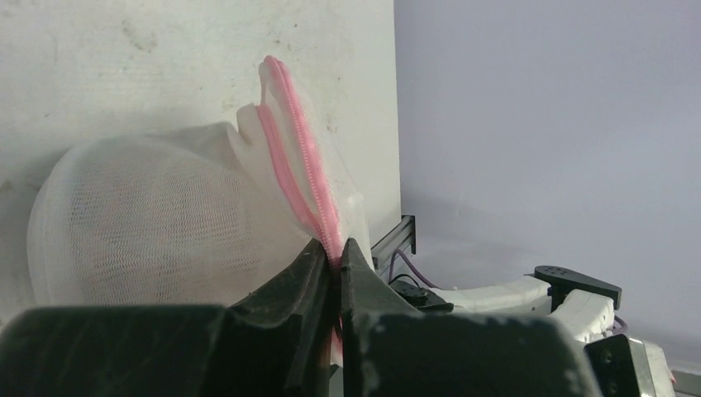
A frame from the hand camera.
<question>Q: distance between the surface at (646, 187) and the surface at (623, 197), in centimeters? Roughly is fine.</question>
<answer>About 3 cm.</answer>
<question>Find the distance between the surface at (67, 282) and the surface at (145, 143). Report lengths in centimeters. Roughly is fine.</question>
<answer>About 9 cm.</answer>
<question>Depth of the surface at (560, 126) from the viewer, in centimeters? Roughly is fine.</question>
<answer>About 62 cm.</answer>
<question>Say how far the surface at (476, 238) is from the surface at (119, 19). Report lengths in centimeters. Roughly is fine.</question>
<answer>About 69 cm.</answer>
<question>So is the surface at (623, 197) further from the camera than 30 cm, would you say?</question>
<answer>Yes.</answer>
<question>Compute the depth difference, the surface at (476, 238) minus the surface at (646, 187). Report lengths in centimeters. Roughly is fine.</question>
<answer>About 16 cm.</answer>
<question>In terms of distance from the camera, by what margin does the surface at (119, 19) exceed the surface at (67, 282), in centimeters? Roughly is fine.</question>
<answer>About 7 cm.</answer>
<question>In this image, is the surface at (145, 143) over 12 cm away from the camera?</question>
<answer>Yes.</answer>
